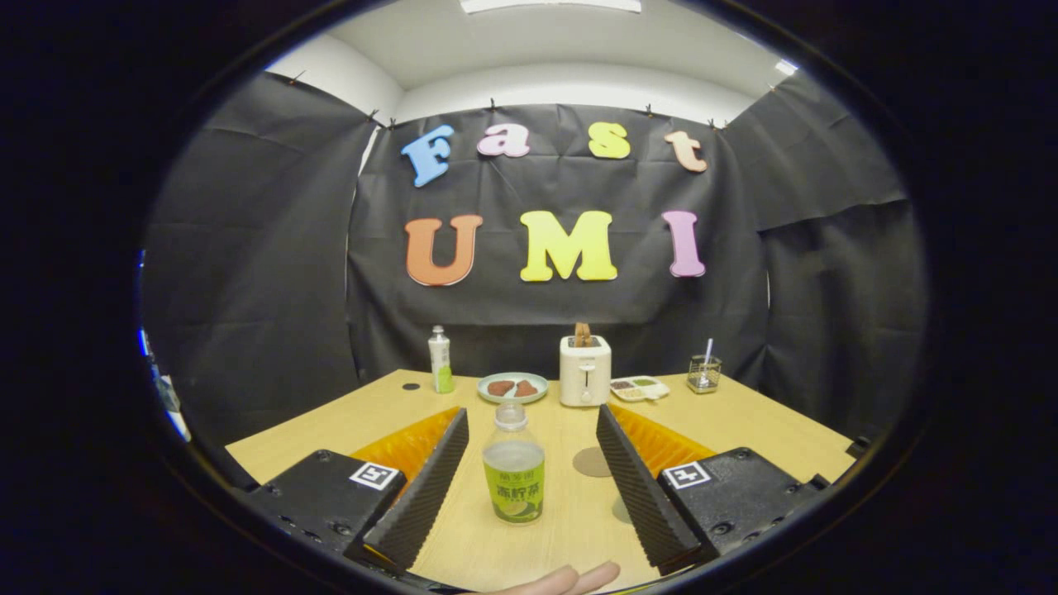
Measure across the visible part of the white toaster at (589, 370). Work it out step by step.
Physical size ≈ 11.4 cm
Opposite edges: (559, 370), (610, 370)
Apparent size = 610 - 559 = 51 px
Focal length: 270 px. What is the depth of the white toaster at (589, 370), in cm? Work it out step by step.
Depth = focal length * physical size / apparent size = 270 * 11.4 / 51 = 60.4 cm
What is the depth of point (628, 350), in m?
0.848
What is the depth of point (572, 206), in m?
0.870
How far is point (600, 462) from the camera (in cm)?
32.9
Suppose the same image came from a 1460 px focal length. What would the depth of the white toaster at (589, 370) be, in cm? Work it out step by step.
Depth = focal length * physical size / apparent size = 1460 * 11.4 / 51 = 326.4 cm
